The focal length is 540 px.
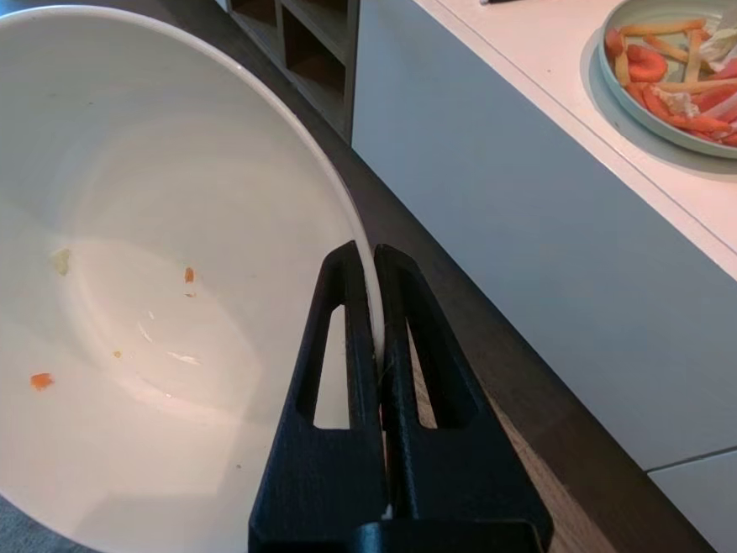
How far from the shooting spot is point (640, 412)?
581 millimetres

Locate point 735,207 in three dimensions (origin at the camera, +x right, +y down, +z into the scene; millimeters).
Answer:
(282, -53, 437)

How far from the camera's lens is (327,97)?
83.2 centimetres

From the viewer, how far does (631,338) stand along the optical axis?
531mm

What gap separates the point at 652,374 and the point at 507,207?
0.214 meters

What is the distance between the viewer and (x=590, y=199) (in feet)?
1.583

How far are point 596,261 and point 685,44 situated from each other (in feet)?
0.686

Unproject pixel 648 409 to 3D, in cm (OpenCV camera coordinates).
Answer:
(28.3, 13.6, 56.9)

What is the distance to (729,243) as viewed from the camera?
42.1 cm

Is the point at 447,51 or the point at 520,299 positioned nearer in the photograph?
the point at 447,51

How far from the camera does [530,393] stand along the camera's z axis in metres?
0.774

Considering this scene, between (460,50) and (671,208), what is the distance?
0.231 meters

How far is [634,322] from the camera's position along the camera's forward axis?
0.517 m

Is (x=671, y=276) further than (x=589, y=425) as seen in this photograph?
No

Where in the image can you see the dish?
(81, 253)

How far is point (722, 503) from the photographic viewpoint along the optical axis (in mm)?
550

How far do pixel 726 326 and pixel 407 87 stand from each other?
1.260 ft

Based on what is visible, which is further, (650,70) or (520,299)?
(520,299)
